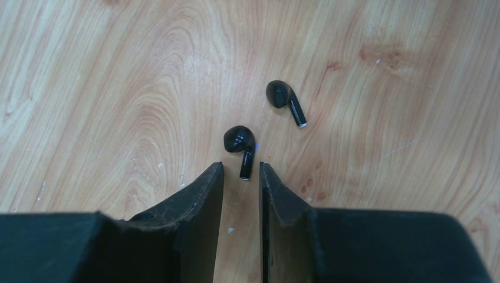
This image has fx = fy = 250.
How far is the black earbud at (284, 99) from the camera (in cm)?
14.6
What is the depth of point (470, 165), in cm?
15.0
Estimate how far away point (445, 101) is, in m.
0.150
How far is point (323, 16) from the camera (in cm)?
15.2
